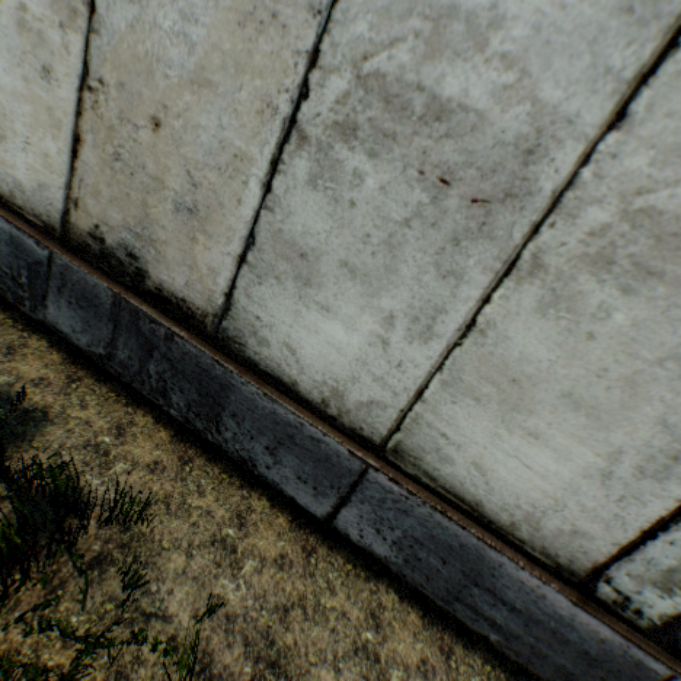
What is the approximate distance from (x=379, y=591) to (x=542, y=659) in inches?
38.2

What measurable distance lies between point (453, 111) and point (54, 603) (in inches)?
113

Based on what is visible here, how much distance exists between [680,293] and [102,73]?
9.50ft

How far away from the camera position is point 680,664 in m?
2.51

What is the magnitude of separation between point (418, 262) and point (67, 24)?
2213 mm

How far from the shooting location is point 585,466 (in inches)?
89.6

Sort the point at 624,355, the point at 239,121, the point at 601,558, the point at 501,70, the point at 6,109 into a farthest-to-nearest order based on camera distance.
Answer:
the point at 6,109 → the point at 601,558 → the point at 239,121 → the point at 624,355 → the point at 501,70

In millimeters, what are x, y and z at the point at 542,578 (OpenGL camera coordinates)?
(1064, -1254, -2581)

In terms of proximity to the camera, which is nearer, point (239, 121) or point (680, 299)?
point (680, 299)

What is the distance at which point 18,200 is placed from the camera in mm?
2937

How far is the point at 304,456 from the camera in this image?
2854mm

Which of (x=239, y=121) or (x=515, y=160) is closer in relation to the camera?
(x=515, y=160)

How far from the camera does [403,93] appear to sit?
1897mm

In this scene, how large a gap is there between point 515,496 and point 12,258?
139 inches

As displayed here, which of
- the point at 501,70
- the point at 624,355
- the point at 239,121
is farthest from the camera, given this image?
the point at 239,121

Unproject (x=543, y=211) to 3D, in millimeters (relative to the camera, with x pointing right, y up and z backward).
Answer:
(820, 528, -1897)

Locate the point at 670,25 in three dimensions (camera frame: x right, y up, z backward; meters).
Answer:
(1.09, 1.05, -1.54)

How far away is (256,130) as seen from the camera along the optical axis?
2181mm

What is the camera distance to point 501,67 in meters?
1.74

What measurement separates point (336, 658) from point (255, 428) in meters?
1.32

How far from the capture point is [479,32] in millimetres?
1723

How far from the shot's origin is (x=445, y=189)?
1.99 m

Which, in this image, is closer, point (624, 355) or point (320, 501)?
point (624, 355)
